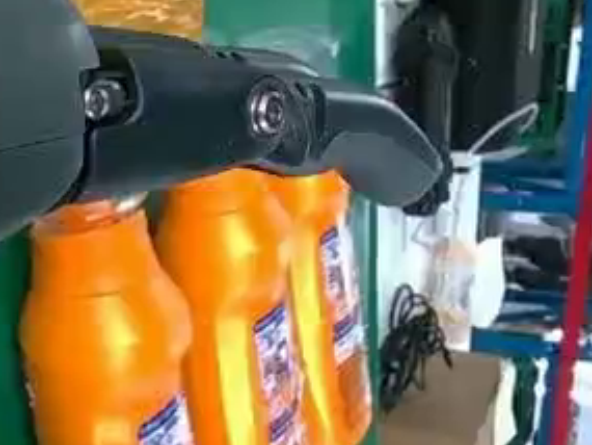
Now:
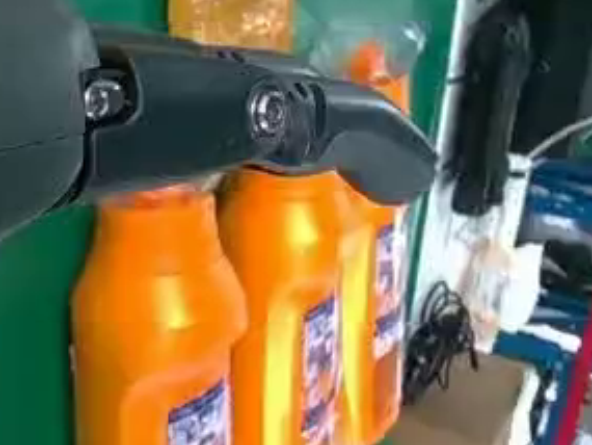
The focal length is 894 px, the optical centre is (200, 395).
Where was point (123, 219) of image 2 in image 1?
[56, 242]
